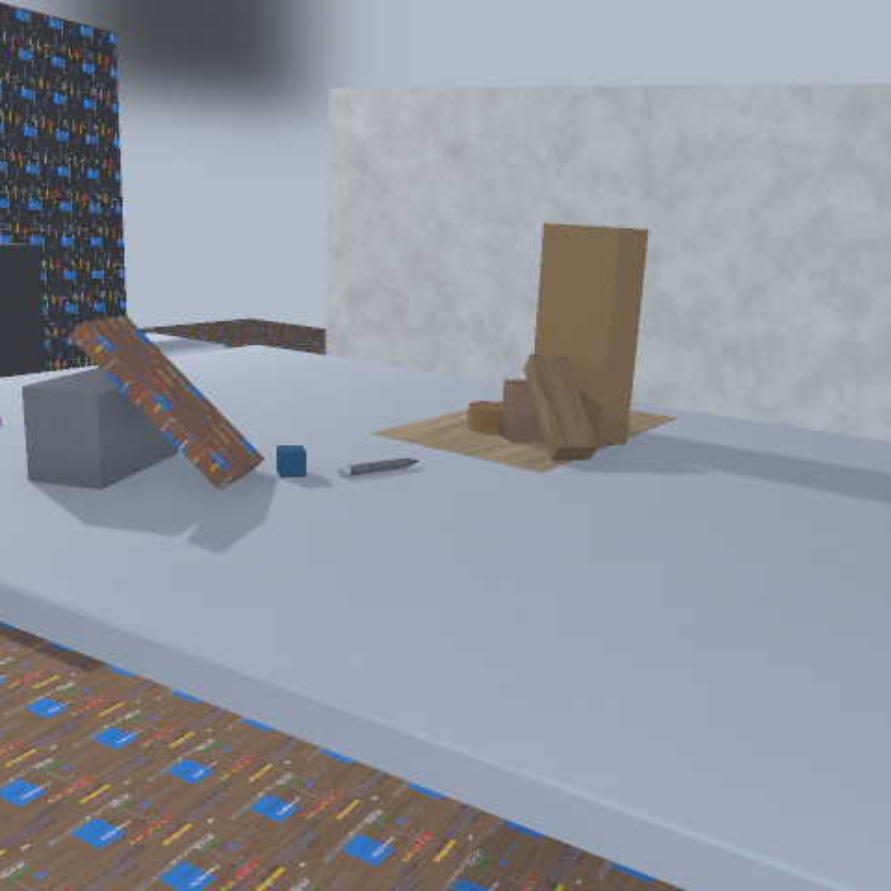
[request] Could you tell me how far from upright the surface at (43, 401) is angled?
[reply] 0 deg.
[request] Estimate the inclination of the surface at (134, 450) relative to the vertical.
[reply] 0 deg.
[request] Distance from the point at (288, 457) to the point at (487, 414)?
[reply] 28.5 cm.
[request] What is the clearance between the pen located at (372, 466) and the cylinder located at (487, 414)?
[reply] 16.7 cm.
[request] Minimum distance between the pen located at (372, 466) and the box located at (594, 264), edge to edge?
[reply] 23.0 cm.
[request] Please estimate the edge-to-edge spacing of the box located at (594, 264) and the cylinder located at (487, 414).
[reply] 5.5 cm.
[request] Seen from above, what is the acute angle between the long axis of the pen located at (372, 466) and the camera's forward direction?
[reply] 54 deg.
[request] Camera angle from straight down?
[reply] 76 deg.
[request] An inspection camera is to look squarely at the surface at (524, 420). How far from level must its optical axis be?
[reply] 0 deg.
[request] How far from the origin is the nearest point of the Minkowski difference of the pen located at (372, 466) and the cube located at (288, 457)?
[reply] 3.0 cm.
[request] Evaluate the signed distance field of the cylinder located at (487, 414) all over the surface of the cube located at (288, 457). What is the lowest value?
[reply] 25.5 cm.
